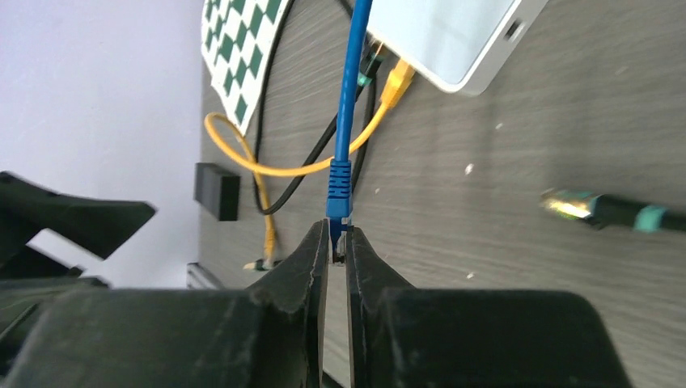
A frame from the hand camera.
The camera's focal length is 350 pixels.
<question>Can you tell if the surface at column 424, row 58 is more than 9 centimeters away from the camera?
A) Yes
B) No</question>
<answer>A)</answer>
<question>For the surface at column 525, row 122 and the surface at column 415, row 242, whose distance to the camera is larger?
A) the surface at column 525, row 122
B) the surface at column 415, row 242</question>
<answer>B)</answer>
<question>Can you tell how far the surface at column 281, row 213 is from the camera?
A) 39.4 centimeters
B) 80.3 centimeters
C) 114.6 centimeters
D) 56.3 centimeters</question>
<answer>A)</answer>
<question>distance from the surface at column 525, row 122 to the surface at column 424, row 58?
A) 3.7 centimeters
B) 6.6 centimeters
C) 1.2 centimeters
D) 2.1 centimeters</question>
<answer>B)</answer>
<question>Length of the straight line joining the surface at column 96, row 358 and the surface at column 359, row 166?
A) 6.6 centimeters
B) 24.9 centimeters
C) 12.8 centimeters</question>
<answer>B)</answer>
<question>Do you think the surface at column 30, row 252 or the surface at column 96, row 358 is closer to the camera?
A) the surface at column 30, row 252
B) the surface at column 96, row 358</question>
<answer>B)</answer>
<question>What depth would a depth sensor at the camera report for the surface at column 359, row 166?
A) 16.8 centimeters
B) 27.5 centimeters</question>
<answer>B)</answer>
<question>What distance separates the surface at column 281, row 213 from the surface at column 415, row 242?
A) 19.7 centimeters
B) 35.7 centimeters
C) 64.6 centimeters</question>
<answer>A)</answer>
